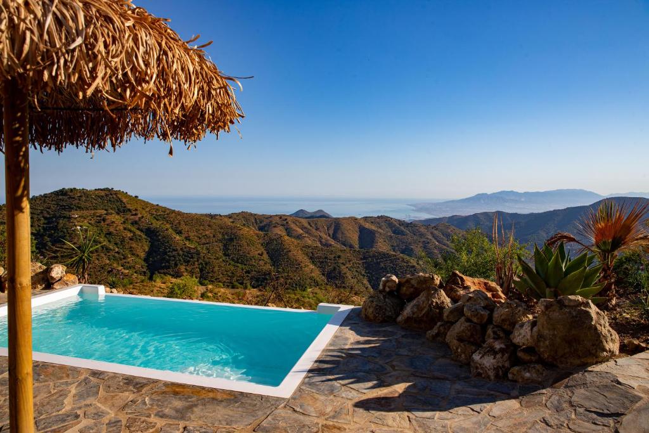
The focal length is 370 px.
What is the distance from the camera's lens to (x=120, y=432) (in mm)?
2660

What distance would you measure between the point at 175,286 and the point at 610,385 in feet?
37.5

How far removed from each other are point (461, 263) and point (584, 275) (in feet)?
23.7

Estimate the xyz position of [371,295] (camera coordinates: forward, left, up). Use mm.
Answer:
(5652, -731, -1217)

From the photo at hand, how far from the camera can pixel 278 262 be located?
2708 cm

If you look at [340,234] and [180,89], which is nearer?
[180,89]

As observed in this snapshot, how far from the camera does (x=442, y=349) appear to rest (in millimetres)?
4363

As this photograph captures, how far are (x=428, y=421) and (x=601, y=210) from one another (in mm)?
4443

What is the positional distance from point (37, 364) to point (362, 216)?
4710 cm

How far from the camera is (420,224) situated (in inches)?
1829

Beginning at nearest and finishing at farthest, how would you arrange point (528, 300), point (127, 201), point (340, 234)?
point (528, 300), point (127, 201), point (340, 234)

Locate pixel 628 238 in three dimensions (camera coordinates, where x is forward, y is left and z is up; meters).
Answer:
(5.07, -4.22, -0.31)

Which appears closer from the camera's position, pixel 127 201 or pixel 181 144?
pixel 181 144

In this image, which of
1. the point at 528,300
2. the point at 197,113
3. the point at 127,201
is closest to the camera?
the point at 197,113

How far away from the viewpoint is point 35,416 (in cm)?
288

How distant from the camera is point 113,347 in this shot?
17.9 feet

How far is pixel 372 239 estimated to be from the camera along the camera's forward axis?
4309 centimetres

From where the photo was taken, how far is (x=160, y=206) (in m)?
32.2

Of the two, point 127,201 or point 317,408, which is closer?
point 317,408

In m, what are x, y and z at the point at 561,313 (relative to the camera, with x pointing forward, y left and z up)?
(3.49, -2.26, -0.93)

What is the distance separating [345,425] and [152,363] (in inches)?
130

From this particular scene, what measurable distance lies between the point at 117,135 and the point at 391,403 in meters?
3.28

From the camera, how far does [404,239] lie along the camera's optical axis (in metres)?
41.9
